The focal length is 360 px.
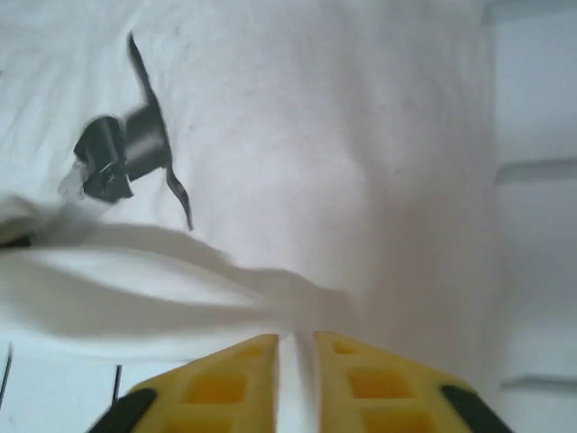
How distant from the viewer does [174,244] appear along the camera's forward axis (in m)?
0.232

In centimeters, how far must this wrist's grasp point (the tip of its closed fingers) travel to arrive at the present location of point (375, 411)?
3.8

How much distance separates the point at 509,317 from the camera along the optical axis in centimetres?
16.6

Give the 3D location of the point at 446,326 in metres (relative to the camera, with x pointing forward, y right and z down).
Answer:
(0.173, 0.077, 0.052)

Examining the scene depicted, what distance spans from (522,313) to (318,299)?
0.317 ft

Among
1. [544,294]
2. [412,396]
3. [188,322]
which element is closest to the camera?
[412,396]

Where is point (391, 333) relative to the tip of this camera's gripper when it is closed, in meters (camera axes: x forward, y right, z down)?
(0.087, 0.050, 0.023)

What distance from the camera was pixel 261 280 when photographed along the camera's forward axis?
7.98 inches

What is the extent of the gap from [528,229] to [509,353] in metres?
0.060

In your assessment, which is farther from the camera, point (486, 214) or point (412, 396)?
point (486, 214)

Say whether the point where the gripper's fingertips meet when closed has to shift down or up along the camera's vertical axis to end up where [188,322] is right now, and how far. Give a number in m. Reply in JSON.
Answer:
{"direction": "down", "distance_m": 0.024}

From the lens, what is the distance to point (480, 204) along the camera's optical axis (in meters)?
0.183

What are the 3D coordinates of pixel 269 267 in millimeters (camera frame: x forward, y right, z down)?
(205, -11, 27)

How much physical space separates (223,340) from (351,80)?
174 millimetres

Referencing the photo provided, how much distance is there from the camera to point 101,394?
224 mm

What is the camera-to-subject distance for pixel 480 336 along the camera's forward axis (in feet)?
0.550

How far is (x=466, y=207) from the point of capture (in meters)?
0.184

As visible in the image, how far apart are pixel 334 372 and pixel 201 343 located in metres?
0.145

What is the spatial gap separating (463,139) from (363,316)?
110 millimetres

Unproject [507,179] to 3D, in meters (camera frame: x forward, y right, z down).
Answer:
(0.182, 0.113, -0.021)

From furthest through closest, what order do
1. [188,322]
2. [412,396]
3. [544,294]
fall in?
[188,322] > [544,294] > [412,396]

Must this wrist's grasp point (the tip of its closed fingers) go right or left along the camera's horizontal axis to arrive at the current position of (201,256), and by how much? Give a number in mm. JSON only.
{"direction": "left", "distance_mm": 56}

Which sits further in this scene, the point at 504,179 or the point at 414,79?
the point at 414,79

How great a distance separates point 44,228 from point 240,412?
11.15 inches

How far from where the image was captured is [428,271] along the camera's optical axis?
0.182 m

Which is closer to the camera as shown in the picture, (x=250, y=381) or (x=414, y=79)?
(x=250, y=381)

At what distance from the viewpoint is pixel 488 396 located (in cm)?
16.1
